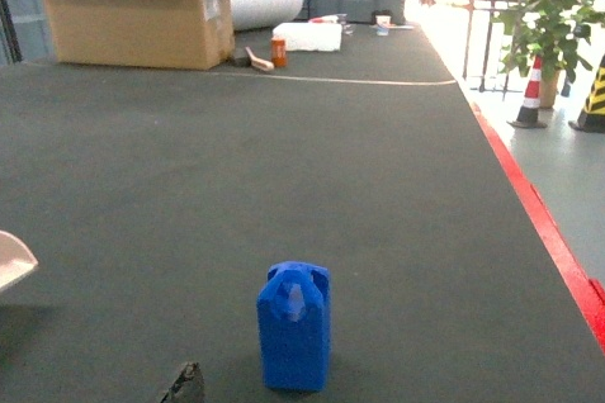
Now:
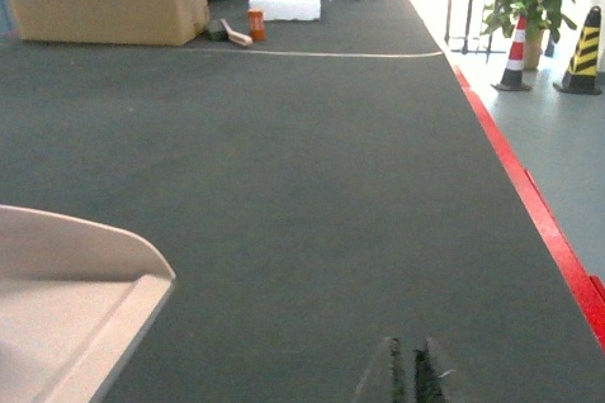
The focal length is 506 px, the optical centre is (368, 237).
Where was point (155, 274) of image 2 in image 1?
moved
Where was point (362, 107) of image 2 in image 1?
[375, 126]
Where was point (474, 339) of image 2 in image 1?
[472, 328]
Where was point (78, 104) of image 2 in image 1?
[105, 116]
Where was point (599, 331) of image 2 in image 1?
[596, 327]
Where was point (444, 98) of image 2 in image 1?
[455, 120]
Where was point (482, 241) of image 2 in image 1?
[485, 245]
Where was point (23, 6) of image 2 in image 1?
[61, 31]
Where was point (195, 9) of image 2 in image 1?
[222, 37]
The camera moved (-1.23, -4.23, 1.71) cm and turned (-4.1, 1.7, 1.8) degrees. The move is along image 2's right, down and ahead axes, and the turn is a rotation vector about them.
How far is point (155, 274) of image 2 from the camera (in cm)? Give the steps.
In image 1: it moved, so can't triangulate
Depth by eye ≈ 31.8 cm
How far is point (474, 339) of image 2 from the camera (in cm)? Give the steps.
In image 1: (472, 328)
Lens distortion: small
Corrected for the turn = (472, 328) rotated by (4.1, -1.7, -1.8) degrees = (458, 288)
Shift in y = 288 - 339 = -51 px
Pixels from centre = 288 - 237 = 51 px
Depth = (focal length × move down - pixels from centre × move ahead) / shift = (506 × (-4.23) - 51 × 1.71) / (-51) = (-2140.38 - 87.21) / (-51) = -2227.59 / (-51) = 43.7 cm
